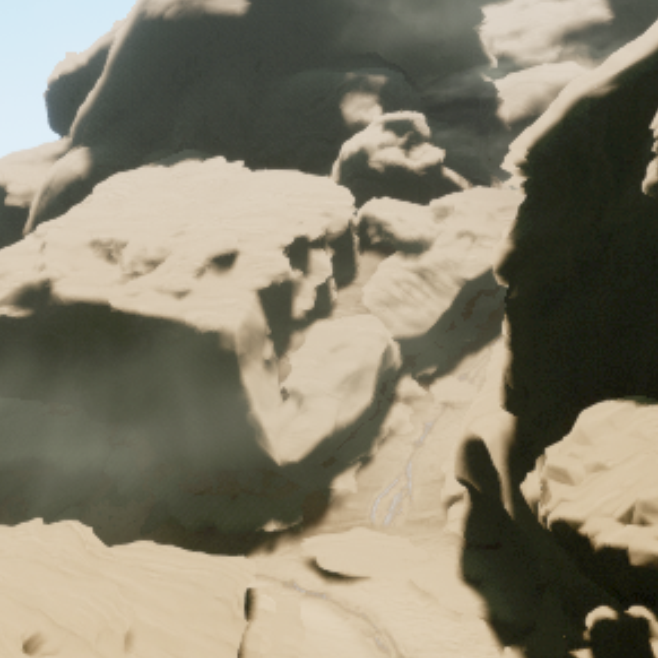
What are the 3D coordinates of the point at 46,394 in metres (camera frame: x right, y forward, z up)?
(-20.82, 51.96, -4.64)

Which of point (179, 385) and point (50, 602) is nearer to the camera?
point (50, 602)

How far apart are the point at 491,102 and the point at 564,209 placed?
51.9m

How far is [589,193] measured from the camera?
2654cm

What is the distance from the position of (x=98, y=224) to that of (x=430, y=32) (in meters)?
45.5

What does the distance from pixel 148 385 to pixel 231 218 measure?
45.0 feet

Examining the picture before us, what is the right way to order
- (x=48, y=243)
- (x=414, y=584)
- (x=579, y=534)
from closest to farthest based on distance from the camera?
(x=579, y=534)
(x=414, y=584)
(x=48, y=243)

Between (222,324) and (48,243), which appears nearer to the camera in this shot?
(222,324)

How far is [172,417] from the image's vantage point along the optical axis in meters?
42.5

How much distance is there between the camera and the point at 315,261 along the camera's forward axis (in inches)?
1953

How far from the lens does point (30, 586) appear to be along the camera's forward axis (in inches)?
928

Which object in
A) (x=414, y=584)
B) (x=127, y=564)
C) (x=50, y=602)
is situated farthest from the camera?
(x=414, y=584)

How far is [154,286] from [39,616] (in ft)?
87.6

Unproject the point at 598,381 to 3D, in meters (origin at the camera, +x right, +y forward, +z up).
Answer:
(8.52, 26.40, -1.34)

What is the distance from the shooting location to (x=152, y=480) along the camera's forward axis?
45938 mm

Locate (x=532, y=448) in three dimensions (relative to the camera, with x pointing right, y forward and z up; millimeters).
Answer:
(8240, 34252, -4616)

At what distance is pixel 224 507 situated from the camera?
41649 millimetres

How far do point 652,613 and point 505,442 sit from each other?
1714 cm

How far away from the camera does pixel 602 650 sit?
18.3m

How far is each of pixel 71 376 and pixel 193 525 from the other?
13689 millimetres

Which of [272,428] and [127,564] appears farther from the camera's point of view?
[272,428]

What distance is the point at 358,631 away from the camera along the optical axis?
1277 inches

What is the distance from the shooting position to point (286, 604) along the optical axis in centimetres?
3263
